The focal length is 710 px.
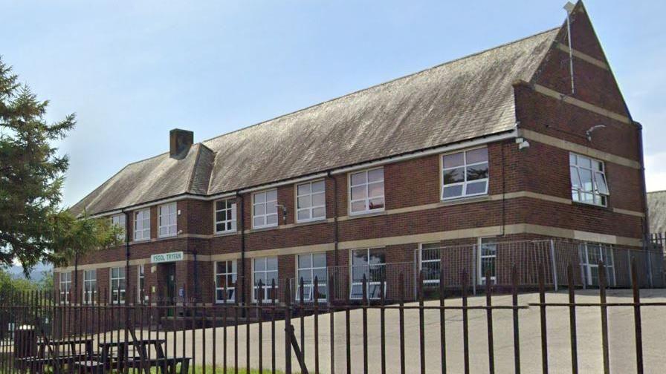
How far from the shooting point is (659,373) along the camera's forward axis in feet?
30.9

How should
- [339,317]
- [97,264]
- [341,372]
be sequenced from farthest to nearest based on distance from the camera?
[97,264]
[339,317]
[341,372]

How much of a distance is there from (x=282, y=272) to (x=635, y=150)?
14.4 m

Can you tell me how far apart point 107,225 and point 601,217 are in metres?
17.4

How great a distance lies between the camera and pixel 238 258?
99.9 feet

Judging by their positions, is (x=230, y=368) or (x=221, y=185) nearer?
(x=230, y=368)

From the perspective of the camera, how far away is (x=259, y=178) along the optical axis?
97.3ft

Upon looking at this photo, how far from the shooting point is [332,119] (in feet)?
100

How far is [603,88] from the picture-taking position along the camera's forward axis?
25.8m

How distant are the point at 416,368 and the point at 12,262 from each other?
1609 centimetres

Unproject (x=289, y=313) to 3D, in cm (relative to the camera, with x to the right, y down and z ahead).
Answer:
(-38, 111, 623)

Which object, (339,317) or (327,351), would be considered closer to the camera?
(327,351)

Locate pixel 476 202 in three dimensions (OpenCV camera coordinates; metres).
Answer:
(4.39, 0.47, 21.70)

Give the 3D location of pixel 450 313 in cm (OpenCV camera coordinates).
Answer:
(263, 285, 1589)

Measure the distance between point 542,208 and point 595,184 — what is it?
3.95 metres

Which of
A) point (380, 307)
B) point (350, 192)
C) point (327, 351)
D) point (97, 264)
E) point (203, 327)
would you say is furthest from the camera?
point (97, 264)

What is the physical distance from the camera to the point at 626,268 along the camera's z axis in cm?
2406

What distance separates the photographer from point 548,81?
23.2 metres

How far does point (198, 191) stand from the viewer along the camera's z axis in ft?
106

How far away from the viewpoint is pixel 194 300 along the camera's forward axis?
7.13 m

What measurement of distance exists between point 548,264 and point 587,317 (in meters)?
5.64

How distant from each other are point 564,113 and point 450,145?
4391 mm

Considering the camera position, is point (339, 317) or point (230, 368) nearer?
point (230, 368)
